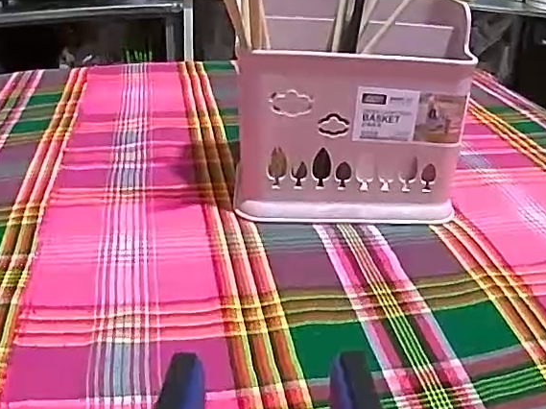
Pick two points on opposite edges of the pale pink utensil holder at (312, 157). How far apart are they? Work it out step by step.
True size ≈ 13.8 cm
Opposite edges: (239, 101), (467, 105)
Size in pixels = √((467 − 239)² + (105 − 101)²) = 228 px
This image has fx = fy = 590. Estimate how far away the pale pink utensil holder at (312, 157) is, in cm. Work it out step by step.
Depth = focal length × true size ÷ size in pixels = 590 × 13.8 ÷ 228 = 35.7 cm
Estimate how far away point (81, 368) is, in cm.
25.1
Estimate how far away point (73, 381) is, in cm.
24.4
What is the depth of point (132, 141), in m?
0.477
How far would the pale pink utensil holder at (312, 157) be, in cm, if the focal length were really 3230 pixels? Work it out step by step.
Depth = focal length × true size ÷ size in pixels = 3230 × 13.8 ÷ 228 = 195.5 cm
